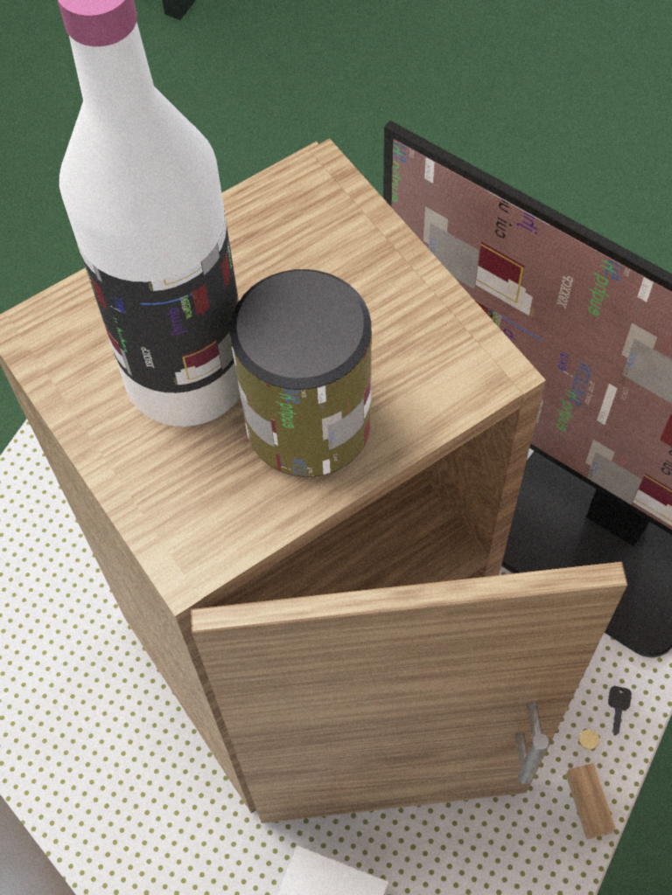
the can @ <304, 371> aperture needed (inches): 2.8
larger camera distance the bottle @ <149, 224> or the key @ <619, 704>: key
depth at the can @ <304, 371> (inches): 25.9
distance camera to the coin @ <589, 739> (inches): 47.3
